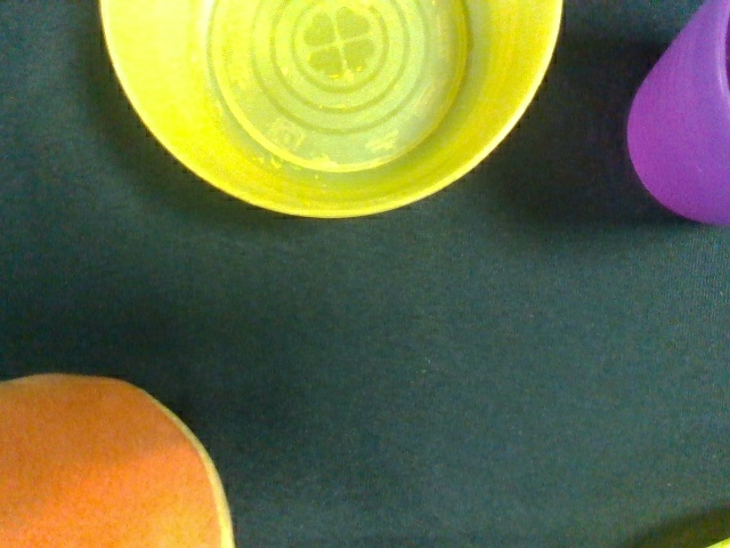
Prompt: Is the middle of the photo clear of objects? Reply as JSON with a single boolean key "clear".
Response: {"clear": true}

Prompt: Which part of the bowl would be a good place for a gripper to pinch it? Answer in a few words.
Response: Its rim

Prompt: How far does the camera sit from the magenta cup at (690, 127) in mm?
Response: 182 mm

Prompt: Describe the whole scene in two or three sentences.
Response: A yellow bowl with a four-leaf clover design in its base sits at the top of the view on a dark surface, with part of a purple cup at the right. A rounded orange object with a pale edge is partly visible at the lower left. A bit of something yellow shows in the bottom right corner.

